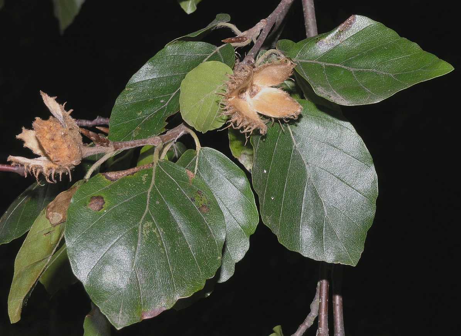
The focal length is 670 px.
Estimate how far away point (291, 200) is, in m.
0.275
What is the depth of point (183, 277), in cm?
24.4
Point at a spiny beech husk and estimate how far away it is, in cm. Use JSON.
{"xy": [51, 142], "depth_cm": 23.4}
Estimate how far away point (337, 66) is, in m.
0.251
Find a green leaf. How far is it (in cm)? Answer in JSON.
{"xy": [363, 62], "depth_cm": 24.8}
